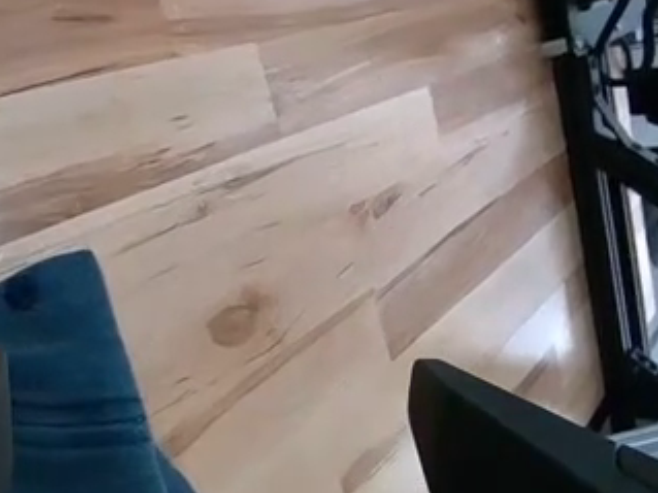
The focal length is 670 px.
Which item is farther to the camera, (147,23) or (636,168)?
(636,168)

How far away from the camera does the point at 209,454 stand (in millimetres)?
267

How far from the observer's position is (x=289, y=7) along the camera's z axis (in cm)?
32.5

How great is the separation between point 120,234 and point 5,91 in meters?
0.063

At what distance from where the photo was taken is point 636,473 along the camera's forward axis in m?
0.073

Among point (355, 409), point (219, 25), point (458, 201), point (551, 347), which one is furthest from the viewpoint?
point (551, 347)

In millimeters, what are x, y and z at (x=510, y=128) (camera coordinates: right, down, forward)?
(127, -84, 518)

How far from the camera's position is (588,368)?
643 mm

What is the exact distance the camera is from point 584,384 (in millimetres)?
632

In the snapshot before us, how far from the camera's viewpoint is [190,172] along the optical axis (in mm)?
267

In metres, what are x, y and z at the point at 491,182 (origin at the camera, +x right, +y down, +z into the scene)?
(0.108, -0.043, 0.490)

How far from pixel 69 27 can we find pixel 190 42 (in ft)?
0.190

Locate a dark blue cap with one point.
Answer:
[81,479]

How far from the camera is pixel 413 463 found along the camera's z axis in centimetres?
39.6

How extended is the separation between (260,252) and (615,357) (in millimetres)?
448

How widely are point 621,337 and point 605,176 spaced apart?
0.142m

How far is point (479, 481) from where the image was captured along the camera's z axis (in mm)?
87

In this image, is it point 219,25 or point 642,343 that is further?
point 642,343
